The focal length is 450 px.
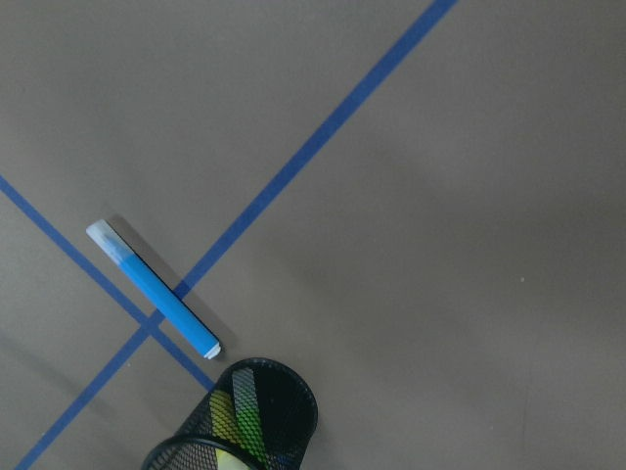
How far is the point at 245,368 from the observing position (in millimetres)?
328

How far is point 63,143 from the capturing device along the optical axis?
1.089ft

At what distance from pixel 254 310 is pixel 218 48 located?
0.180 m

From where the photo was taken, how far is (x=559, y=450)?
29.8 centimetres

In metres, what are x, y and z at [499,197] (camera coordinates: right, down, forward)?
(0.110, -0.021, 0.268)

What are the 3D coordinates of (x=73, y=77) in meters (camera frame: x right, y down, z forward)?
(-0.169, -0.109, 0.317)

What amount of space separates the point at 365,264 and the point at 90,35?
0.796ft

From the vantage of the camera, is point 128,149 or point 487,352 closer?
point 487,352

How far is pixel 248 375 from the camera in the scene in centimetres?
32.0

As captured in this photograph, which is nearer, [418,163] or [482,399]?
[418,163]

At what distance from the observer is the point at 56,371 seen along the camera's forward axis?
0.390 m

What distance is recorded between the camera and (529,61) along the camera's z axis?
247mm

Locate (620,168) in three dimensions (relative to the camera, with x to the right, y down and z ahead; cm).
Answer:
(17.0, -3.6, 24.9)

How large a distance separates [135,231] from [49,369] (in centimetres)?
16.5

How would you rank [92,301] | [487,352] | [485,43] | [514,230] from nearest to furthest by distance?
[485,43] → [514,230] → [487,352] → [92,301]

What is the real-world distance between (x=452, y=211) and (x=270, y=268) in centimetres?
12.8

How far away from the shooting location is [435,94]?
10.34 inches

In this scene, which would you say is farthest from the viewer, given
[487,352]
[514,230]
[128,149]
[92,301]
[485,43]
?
[92,301]

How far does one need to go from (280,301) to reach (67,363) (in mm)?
208

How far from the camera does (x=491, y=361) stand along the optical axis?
29.4 centimetres

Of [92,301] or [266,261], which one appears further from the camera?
[92,301]

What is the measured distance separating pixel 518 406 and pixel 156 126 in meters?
0.309

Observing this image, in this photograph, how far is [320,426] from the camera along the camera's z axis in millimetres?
340
